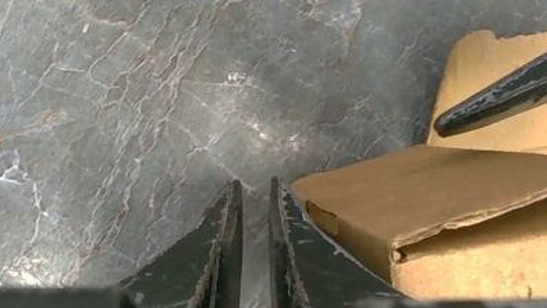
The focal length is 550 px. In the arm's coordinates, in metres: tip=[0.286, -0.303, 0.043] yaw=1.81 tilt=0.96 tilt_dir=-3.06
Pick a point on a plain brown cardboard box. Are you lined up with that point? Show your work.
Plain brown cardboard box: pixel (453, 223)
Spot straight below the gripper: (232, 190)
Offset right in the image: about 0.024 m
Offset up in the image: about -0.003 m
Image right, in the arm's axes = (cos(yaw), sin(yaw)) = (cos(1.81), sin(1.81)) = (-0.237, 0.972)
Image up, in the arm's axes = (-sin(yaw), cos(yaw)) = (-0.972, -0.237)
Move = offset right * image right + offset up * image up = 0.024 * (-0.237, 0.972) + (-0.003) * (-0.972, -0.237) = (-0.003, 0.024) m
Goal = tip + move = (0.286, -0.303) + (-0.003, 0.024) = (0.283, -0.279) m
Distance to move = sqrt((-0.003)^2 + 0.024^2) = 0.024 m
Lined up (within 0.02 m)? 0.024 >= 0.02, so no
